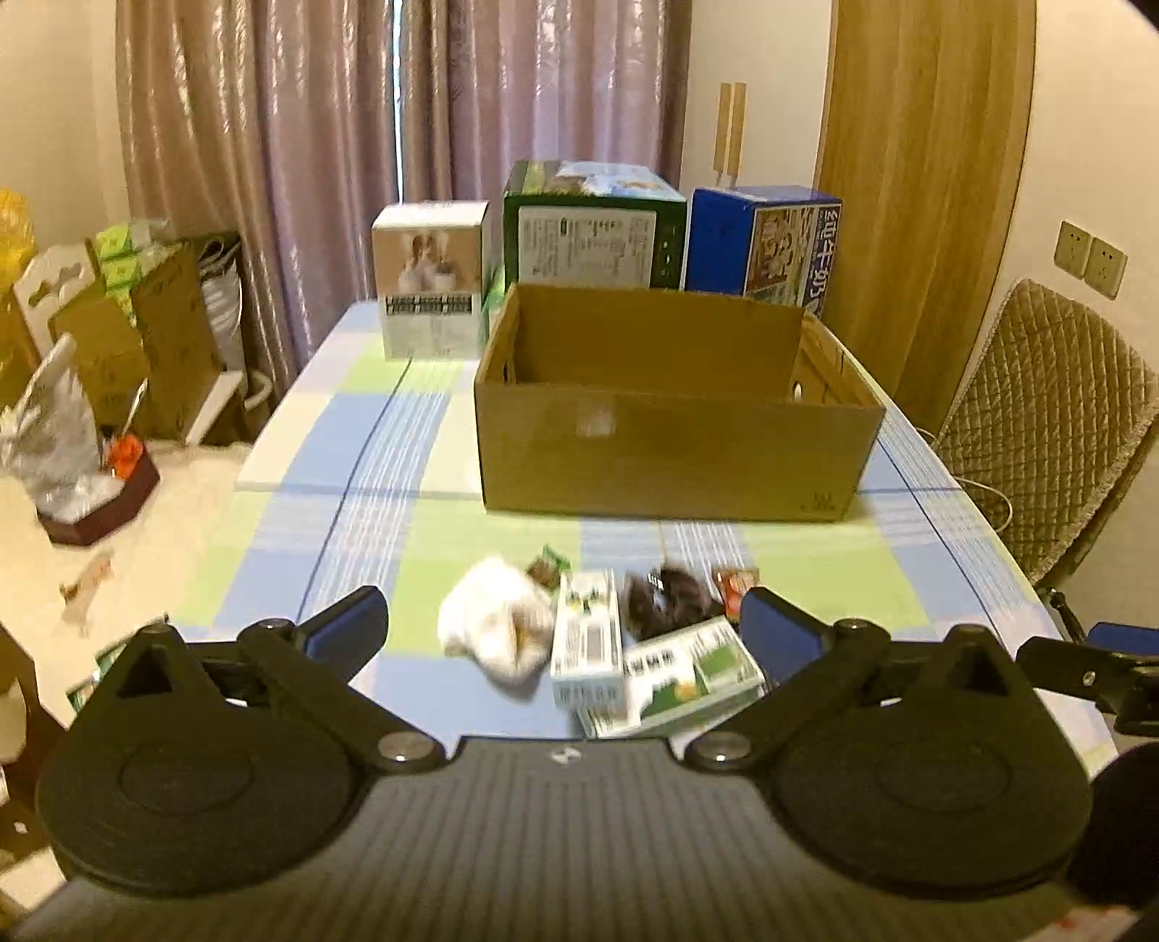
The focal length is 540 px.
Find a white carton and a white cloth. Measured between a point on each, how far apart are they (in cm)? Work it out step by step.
White carton: pixel (585, 649), depth ≈ 29.3 cm
White cloth: pixel (497, 616), depth ≈ 32.4 cm
Difference in the image plane ≈ 5.5 cm
Depth difference = 32.4 - 29.3 = 3.1 cm
Straight-line distance = √(difference in the image plane² + depth difference²) = √(5.5² + 3.1²) = 6.3 cm
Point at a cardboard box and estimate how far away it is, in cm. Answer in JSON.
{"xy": [621, 403], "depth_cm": 39.8}
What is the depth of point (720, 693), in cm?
30.5
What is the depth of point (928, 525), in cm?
47.0
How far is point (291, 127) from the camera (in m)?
1.23
